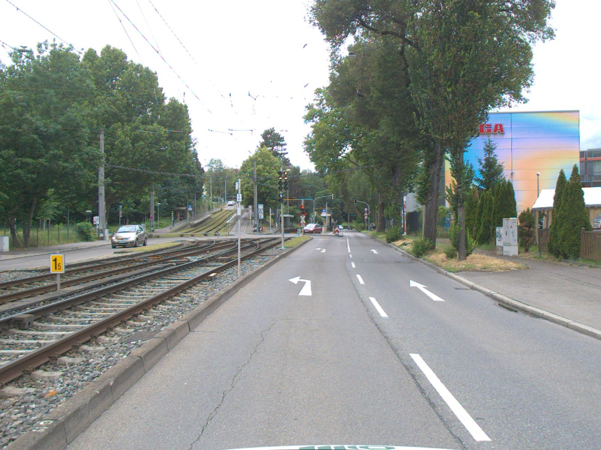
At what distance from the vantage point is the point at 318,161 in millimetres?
67053

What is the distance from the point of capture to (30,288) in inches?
635

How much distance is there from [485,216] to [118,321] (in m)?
28.9

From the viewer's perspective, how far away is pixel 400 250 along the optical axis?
1419 inches

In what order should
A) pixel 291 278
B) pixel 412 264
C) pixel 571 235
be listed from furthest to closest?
pixel 412 264
pixel 571 235
pixel 291 278

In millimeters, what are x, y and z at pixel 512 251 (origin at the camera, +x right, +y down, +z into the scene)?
(9346, 1106, 26462)

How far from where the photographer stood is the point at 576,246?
69.5 ft

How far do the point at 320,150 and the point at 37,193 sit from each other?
33527mm

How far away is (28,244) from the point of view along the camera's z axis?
45208 millimetres

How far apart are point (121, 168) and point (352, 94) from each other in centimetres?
3613

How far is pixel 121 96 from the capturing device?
7602 cm

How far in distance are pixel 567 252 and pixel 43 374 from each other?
780 inches

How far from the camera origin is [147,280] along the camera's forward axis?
16.6 m

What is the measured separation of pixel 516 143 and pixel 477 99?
156ft

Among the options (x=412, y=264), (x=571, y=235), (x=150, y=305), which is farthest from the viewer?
(x=412, y=264)

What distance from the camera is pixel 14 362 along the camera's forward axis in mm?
7174

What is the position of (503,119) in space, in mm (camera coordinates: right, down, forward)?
(21882, -10834, 64667)

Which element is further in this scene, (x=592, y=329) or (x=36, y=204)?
(x=36, y=204)

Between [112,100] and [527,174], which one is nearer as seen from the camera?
[527,174]

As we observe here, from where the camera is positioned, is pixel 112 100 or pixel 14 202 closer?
pixel 14 202

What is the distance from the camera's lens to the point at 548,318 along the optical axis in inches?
430

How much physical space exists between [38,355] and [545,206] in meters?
27.7

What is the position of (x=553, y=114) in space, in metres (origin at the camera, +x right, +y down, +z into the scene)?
(27.09, -11.29, 64.14)
